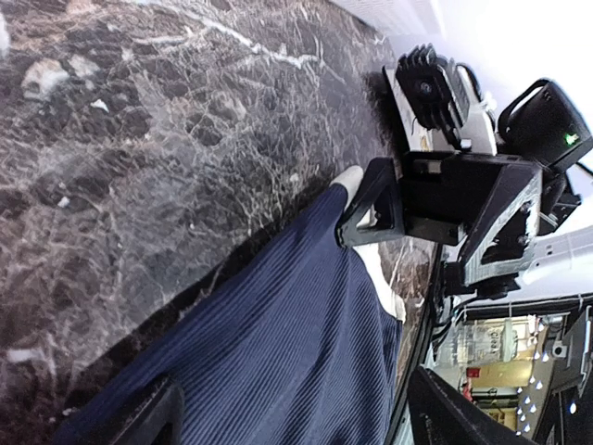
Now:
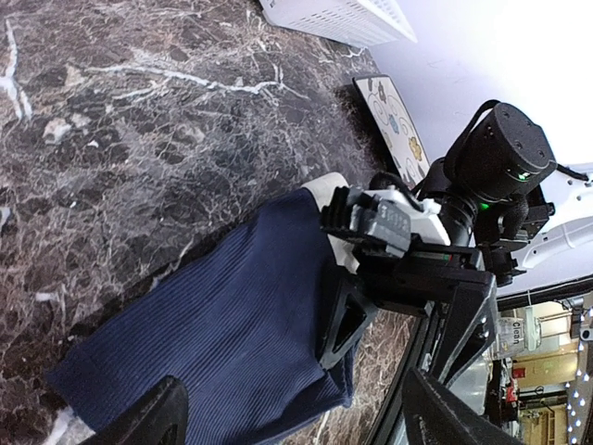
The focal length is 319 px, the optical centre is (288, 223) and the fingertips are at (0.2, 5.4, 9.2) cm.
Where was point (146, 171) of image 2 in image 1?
[173, 154]
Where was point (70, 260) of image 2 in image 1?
[59, 293]
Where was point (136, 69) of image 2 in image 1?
[168, 7]
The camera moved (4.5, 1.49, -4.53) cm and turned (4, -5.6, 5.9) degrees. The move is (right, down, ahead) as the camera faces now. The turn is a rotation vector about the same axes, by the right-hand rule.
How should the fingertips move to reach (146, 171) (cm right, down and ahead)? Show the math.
In image 1: (173, 154)
Lens distortion: too large to triangulate
Depth ~ 16.5 cm
Right of the camera ~ -7.9 cm
Down from the camera ~ -2.9 cm
From the fingertips = (right, down, depth) - fingertips = (-7.9, -2.9, 16.5) - (0.2, 5.4, 9.2) = (-8.1, -8.3, 7.3) cm
Is that point where the fingertips would close? no
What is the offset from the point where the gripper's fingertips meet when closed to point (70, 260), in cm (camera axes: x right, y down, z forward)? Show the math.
In image 1: (59, 293)
Lens distortion: too large to triangulate
Depth ~ 12.3 cm
Right of the camera ~ -10.1 cm
Down from the camera ~ 1.7 cm
From the fingertips = (right, down, depth) - fingertips = (-10.1, 1.7, 12.3) - (0.2, 5.4, 9.2) = (-10.3, -3.7, 3.1) cm
Is that point where the fingertips would close? no
